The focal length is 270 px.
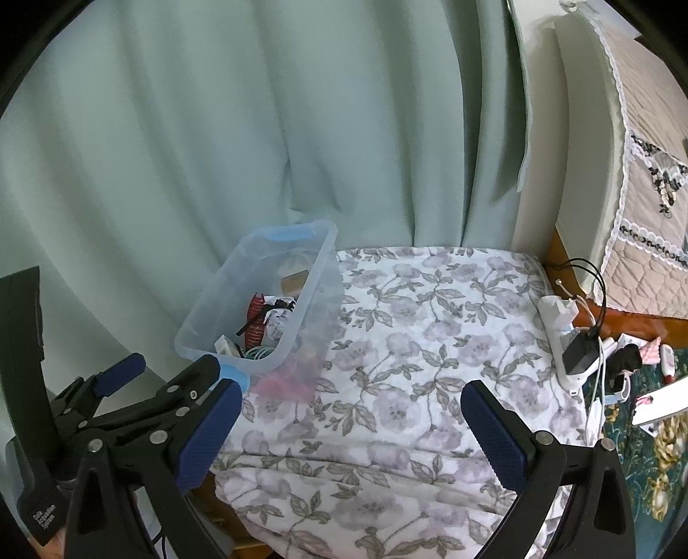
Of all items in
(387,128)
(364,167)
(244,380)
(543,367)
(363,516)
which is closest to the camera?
(363,516)

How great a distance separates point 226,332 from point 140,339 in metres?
0.161

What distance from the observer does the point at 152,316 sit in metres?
0.363

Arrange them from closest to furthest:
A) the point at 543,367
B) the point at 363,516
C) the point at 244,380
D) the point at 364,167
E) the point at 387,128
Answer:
the point at 363,516 < the point at 244,380 < the point at 543,367 < the point at 387,128 < the point at 364,167

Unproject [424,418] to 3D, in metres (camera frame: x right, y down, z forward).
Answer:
(0.110, 0.167, 0.343)

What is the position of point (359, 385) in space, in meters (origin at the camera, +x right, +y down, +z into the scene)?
(0.018, 0.132, 0.407)

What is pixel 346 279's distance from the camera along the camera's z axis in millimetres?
585

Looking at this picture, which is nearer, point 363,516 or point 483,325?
point 363,516

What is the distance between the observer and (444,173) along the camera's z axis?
412 mm

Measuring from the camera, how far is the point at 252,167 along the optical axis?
465 millimetres

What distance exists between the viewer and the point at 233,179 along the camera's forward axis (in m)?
0.455

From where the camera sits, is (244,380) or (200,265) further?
(200,265)

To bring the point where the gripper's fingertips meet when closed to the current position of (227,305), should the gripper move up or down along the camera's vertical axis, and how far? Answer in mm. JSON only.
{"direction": "up", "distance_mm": 30}

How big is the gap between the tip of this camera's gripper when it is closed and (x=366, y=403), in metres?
0.280

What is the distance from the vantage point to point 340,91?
1.111ft

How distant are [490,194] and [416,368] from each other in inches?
13.92

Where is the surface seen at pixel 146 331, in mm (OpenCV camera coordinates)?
(-332, 48, 341)

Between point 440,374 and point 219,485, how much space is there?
0.378m

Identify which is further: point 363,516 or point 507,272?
point 507,272

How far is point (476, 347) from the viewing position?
1.310 ft

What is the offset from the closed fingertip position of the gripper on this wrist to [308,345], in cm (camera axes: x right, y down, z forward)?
(-5.8, 2.5, 24.8)

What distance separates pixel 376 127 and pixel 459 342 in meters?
0.411

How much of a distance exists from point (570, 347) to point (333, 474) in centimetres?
38.5

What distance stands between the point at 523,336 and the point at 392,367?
239 millimetres

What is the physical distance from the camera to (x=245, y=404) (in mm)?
421

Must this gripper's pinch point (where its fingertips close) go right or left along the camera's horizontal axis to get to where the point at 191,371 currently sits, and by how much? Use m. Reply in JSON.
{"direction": "left", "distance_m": 0.090}

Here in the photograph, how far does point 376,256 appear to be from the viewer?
0.615m
